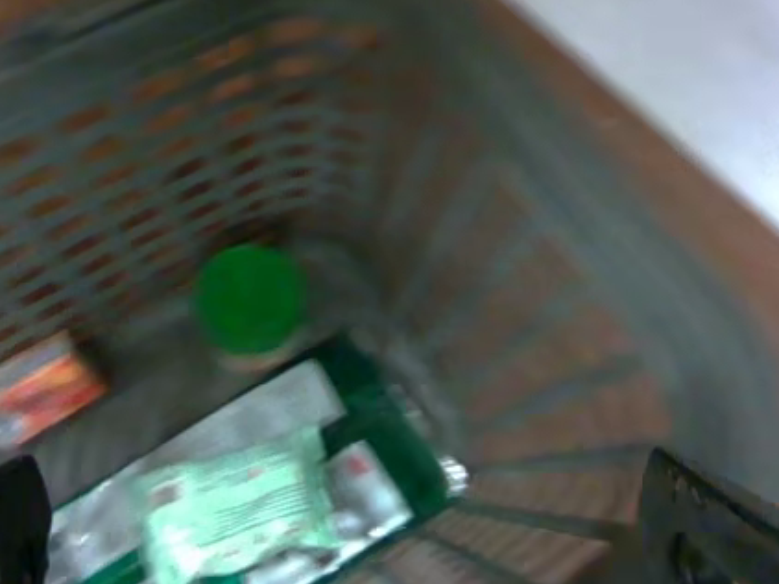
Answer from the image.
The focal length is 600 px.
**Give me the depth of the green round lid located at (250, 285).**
0.389m.

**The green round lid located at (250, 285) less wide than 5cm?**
No.

